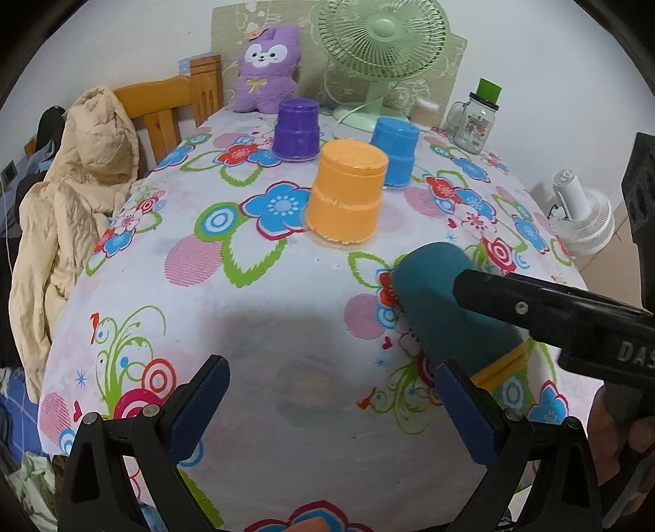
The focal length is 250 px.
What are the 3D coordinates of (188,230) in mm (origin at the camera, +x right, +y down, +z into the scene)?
(-140, -54, 216)

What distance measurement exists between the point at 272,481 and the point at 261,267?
0.525 feet

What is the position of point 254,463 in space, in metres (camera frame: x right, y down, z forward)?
(-0.046, 0.108, 0.119)

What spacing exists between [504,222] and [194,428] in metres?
0.412

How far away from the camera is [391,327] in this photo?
7.25 inches

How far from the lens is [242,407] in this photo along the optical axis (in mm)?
139

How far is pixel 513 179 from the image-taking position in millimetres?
427

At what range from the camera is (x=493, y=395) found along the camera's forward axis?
157 mm

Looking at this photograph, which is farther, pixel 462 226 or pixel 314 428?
pixel 462 226

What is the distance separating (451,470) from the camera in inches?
4.88

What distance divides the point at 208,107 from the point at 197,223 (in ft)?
1.486

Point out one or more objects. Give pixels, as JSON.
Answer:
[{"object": "purple plush toy", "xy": [266, 68]}, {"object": "pale green desk fan", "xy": [379, 53]}]

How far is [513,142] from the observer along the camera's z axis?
520 mm

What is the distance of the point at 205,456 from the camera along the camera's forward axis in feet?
0.380

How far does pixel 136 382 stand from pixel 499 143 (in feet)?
2.960

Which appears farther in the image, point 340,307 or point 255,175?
point 255,175

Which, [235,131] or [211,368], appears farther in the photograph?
[235,131]

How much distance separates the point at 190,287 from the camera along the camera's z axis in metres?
0.182
